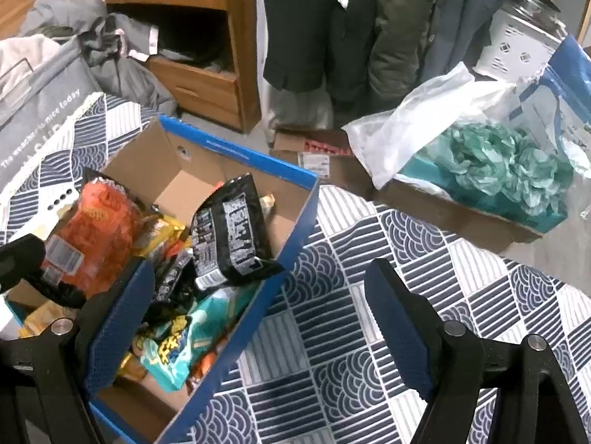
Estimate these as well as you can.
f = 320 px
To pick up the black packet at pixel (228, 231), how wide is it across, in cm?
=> 7.0 cm wide.
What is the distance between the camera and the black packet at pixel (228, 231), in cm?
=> 28.2 cm.
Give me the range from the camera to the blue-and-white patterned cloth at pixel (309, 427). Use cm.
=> About 25.9 cm.
